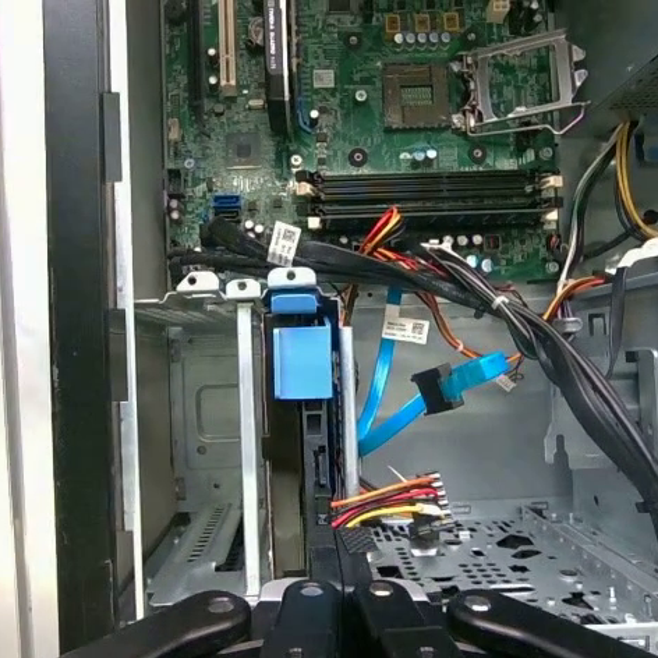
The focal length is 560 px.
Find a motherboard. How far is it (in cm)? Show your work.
Pixel: (314, 115)
Endpoints: (167, 140), (554, 140)
Size in the image = 554 - 167 = 387 px
Physical size ~ 24.2 cm
Distance from the camera = focal length * physical size / size in the image = 560 * 24.2 / 387 = 35.0 cm
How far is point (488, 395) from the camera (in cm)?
35.8
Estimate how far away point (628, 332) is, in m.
0.277
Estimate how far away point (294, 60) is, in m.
0.278
